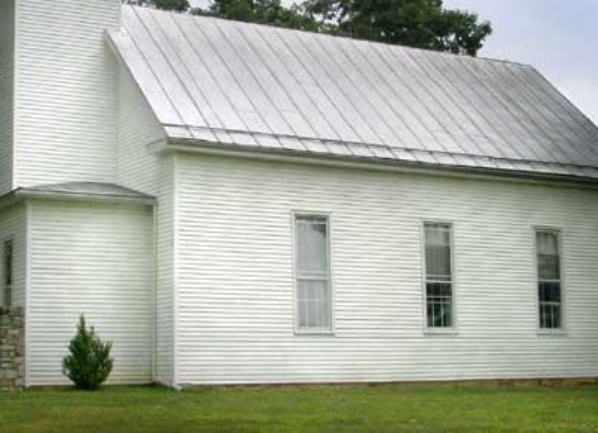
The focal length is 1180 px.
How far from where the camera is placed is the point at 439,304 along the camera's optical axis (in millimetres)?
25310

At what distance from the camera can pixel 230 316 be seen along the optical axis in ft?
73.4

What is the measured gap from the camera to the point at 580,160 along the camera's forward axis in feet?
91.5

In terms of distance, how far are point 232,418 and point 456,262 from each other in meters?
12.3

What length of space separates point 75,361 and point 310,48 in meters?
10.4

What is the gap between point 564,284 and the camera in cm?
2714

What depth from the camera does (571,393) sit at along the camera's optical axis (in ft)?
70.3

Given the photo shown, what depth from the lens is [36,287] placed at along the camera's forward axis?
71.5 feet

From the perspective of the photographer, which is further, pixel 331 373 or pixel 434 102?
pixel 434 102

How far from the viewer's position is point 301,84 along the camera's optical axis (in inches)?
1022

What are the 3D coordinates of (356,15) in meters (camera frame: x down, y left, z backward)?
(-6.63, -1.91, -38.93)

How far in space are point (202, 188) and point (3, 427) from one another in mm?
10037

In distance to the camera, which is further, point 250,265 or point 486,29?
point 486,29

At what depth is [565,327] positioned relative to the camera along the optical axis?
27055 millimetres

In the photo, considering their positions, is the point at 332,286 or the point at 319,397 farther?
the point at 332,286

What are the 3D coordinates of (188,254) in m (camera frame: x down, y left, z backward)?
(0.71, 2.04, -21.94)

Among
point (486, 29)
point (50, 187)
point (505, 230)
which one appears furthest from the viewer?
point (486, 29)

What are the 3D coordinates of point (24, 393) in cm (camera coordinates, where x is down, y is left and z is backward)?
(292, 453, -1975)

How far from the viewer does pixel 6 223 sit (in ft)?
75.6

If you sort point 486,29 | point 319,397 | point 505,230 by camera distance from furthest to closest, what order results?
point 486,29, point 505,230, point 319,397

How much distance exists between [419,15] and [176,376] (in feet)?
65.0

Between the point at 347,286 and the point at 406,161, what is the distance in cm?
291

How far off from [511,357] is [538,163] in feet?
14.6
